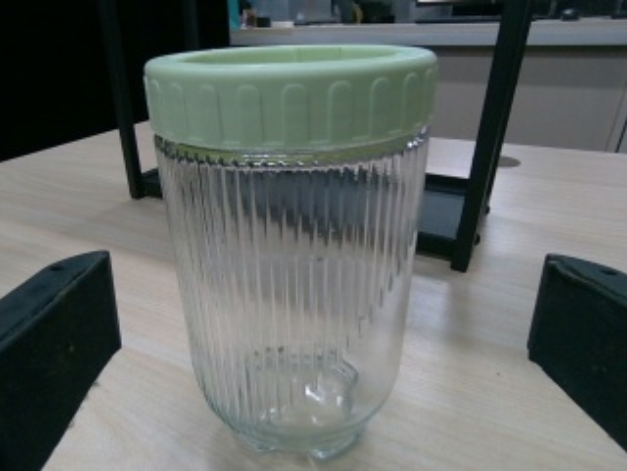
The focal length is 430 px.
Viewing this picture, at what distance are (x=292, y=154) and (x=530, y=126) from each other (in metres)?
1.70

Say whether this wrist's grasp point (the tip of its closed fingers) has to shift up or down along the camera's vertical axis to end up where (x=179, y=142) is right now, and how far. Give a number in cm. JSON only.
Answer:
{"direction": "up", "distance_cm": 2.9}

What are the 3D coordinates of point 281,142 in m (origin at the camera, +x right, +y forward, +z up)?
(-0.007, 0.092, 0.020)

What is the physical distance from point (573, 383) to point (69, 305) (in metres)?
0.09

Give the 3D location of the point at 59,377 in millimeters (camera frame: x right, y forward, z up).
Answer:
(-42, 67, -24)

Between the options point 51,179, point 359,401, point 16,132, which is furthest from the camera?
point 16,132

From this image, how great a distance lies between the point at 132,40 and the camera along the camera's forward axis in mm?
1203

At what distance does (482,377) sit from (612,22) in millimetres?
1659

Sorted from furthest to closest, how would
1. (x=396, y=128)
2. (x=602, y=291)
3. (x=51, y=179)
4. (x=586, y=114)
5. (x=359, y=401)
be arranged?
(x=586, y=114) > (x=51, y=179) > (x=359, y=401) > (x=396, y=128) > (x=602, y=291)

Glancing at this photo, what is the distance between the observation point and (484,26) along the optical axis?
4.951 ft

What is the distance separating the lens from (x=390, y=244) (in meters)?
0.12

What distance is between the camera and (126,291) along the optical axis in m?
0.26

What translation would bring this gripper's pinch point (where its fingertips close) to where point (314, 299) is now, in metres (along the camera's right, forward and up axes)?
(0.000, 0.000, -0.010)

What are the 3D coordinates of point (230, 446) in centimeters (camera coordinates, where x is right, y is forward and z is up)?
(-3.2, 16.3, -8.2)

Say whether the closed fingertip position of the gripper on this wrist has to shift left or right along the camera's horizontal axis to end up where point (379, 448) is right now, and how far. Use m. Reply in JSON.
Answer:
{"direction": "right", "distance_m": 0.025}

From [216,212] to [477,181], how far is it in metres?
0.19

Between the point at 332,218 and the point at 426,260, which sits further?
the point at 426,260

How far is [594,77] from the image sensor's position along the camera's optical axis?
1432 mm

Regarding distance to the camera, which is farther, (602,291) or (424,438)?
(424,438)

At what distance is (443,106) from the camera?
5.386 ft

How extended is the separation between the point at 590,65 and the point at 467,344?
156.5 centimetres

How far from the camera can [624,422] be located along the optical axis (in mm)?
73

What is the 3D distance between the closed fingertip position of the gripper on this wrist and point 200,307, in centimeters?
3.8

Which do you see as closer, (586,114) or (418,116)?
(418,116)

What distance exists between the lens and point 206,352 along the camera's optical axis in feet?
0.43

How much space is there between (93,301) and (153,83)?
0.174 feet

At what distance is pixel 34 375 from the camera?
0.06 meters
